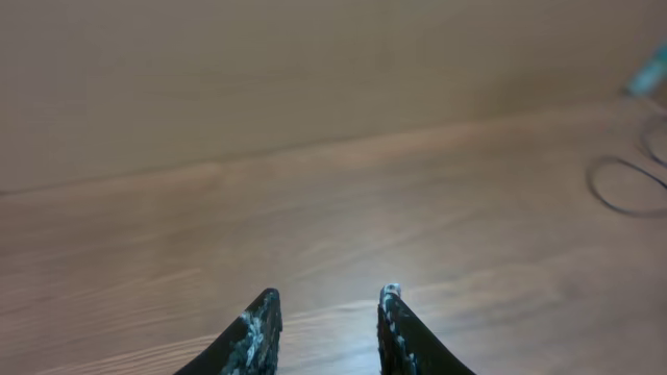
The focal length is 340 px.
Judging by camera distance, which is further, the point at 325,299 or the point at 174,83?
the point at 174,83

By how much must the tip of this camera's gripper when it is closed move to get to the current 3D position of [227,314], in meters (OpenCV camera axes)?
(-0.174, 0.172, 0.455)

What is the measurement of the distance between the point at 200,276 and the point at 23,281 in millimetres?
308

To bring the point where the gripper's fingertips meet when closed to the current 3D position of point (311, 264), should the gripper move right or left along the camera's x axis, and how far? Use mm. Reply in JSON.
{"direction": "left", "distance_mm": 41}

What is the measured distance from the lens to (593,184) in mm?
707

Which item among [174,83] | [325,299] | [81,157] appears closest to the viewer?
[325,299]

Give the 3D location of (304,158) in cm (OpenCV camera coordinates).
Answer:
(-6.7, -6.5, 75.7)

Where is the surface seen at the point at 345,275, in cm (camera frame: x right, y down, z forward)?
(1.9, 15.2, 59.0)

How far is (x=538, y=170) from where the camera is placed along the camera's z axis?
0.732m

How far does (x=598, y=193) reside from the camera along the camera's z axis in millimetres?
694

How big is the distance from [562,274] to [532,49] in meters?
0.465

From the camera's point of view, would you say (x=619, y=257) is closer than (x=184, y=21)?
No

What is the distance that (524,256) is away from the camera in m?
0.609

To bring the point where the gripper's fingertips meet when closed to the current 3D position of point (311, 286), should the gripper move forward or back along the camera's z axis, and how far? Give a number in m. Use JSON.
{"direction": "forward", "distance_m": 0.483}

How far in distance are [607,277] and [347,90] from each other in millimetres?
583

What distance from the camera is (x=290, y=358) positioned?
50.9cm

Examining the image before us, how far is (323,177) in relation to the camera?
0.723 m

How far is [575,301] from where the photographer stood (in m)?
0.559

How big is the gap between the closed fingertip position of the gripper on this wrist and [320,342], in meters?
0.476

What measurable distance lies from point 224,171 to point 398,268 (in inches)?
16.42

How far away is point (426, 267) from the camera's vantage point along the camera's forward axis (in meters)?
0.598

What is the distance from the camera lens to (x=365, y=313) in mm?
551

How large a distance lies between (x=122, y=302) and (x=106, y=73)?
1.262 ft

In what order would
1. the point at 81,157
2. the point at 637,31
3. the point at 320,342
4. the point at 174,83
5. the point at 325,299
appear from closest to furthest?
the point at 320,342 → the point at 325,299 → the point at 174,83 → the point at 81,157 → the point at 637,31

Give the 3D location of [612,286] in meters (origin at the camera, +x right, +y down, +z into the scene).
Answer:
(0.476, 0.170, 0.574)

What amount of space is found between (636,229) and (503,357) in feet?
1.280
